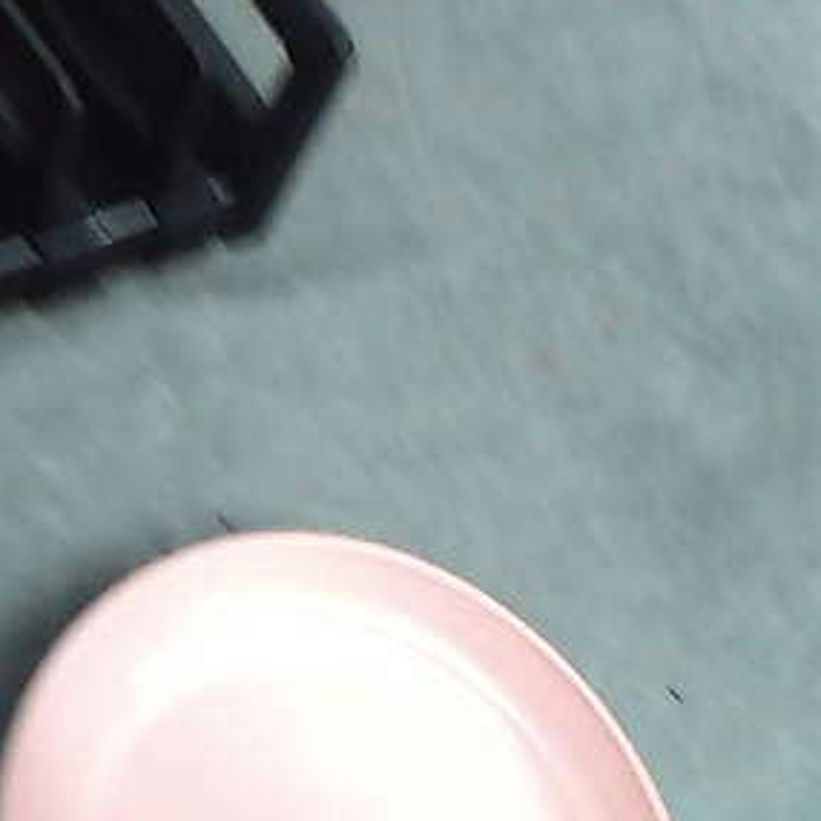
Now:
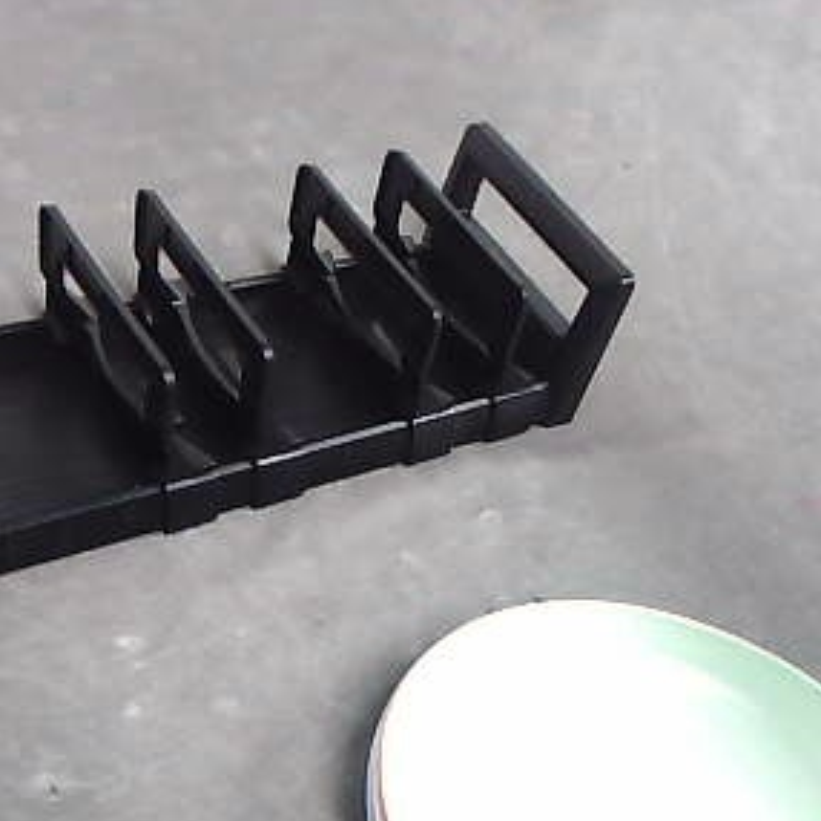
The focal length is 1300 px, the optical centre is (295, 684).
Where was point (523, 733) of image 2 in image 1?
[209, 738]
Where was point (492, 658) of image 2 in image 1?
[165, 632]
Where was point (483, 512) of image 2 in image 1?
[148, 386]
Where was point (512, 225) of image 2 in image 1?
out of view
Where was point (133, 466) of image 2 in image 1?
out of view
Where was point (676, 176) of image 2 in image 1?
out of view
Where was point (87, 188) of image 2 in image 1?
out of view
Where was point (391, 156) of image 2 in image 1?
out of view
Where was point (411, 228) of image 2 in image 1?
out of view
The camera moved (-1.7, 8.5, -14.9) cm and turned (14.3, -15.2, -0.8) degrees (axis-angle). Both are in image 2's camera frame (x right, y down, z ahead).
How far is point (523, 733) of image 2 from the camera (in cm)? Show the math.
Match in image 1: (209, 738)
Lens distortion: small
Corrected for the turn = (209, 738) rotated by (-14.3, 15.2, 0.8) degrees = (560, 1081)
Parallax in y = 1081 - 733 = 348 px
Pixels from centre = 1081 - 684 = 397 px
Depth = (focal length * move down - pixels from centre * move ahead) / parallax = (1300 * 8.5 - 397 * (-14.9)) / 348 = (11050 - (-5915.3)) / 348 = 16965.3 / 348 = 48.8 cm
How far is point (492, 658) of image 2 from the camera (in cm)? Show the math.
Match in image 1: (165, 632)
Lens distortion: small
Corrected for the turn = (165, 632) rotated by (-14.3, 15.2, 0.8) degrees = (514, 964)
Parallax in y = 964 - 658 = 306 px
Pixels from centre = 964 - 684 = 280 px
Depth = (focal length * move down - pixels from centre * move ahead) / parallax = (1300 * 8.5 - 280 * (-14.9)) / 306 = (11050 - (-4172)) / 306 = 15222 / 306 = 49.7 cm
